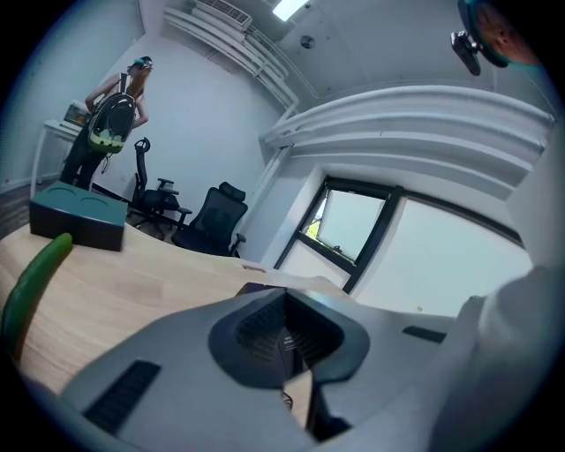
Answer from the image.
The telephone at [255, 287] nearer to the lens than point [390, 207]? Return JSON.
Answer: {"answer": true}
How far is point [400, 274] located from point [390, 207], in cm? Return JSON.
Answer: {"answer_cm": 56.3}
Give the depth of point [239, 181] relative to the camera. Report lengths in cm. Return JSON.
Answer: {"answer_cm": 204.4}
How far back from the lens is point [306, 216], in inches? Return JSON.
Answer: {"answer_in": 64.9}
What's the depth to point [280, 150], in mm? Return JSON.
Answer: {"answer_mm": 1847}
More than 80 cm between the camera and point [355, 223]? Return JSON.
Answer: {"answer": true}
